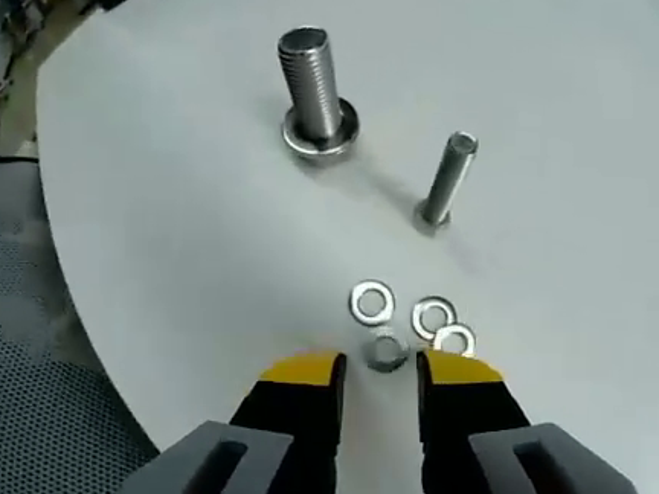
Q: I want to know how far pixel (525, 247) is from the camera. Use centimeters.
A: approx. 12.9 centimeters
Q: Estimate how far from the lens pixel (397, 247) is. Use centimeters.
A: approx. 13.7 centimeters
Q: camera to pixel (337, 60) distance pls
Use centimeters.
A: approx. 17.3 centimeters
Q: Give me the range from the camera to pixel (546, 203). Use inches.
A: approx. 5.2 inches
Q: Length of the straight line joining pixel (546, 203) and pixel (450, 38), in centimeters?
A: approx. 12.8 centimeters
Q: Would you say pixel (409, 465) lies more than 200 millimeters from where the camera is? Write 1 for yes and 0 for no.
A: 0
